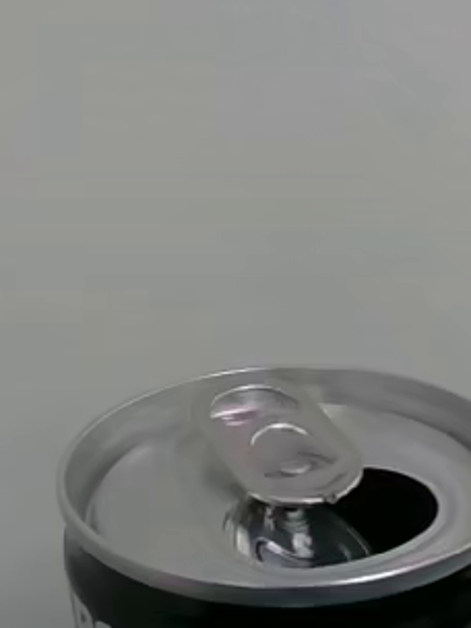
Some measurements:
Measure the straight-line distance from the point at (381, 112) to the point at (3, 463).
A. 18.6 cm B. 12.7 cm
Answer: B
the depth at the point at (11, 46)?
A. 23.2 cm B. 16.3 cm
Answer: B
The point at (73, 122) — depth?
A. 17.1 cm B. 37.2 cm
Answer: A
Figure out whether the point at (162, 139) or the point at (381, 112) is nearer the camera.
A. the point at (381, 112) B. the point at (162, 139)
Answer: B
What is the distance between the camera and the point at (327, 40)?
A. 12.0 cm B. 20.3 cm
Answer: B
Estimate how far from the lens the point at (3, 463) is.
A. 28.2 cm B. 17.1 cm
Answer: B
